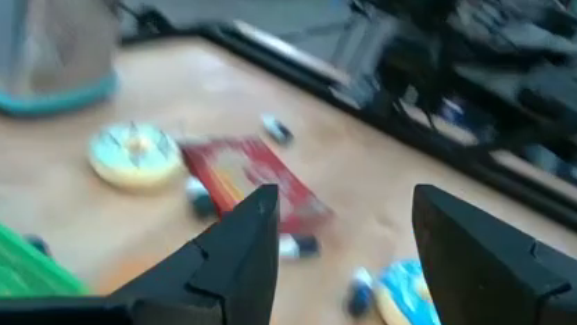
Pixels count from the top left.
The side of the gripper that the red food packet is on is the left.
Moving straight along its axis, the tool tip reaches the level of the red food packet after 14.1 in.
